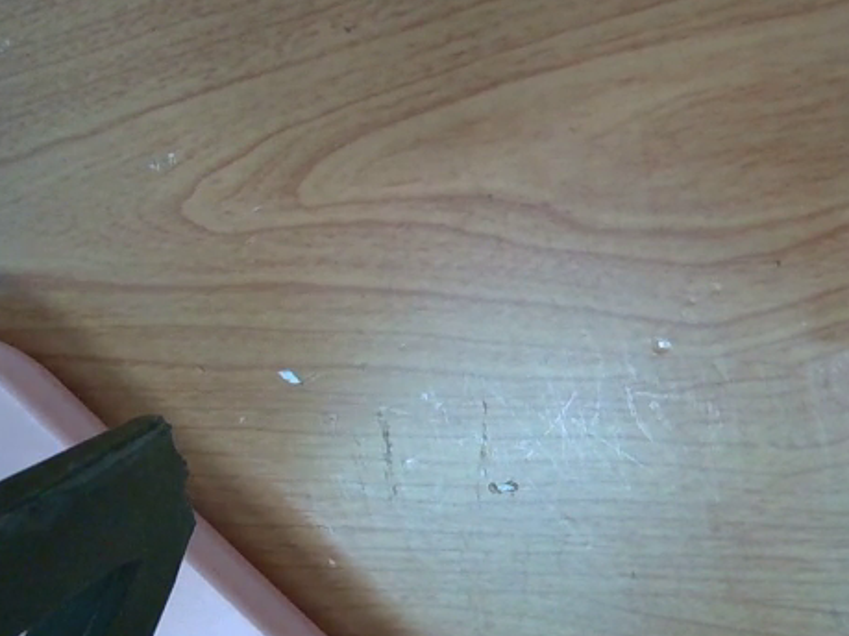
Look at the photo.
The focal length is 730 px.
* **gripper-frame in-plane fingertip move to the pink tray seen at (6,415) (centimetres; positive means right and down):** (-10.8, 2.8)
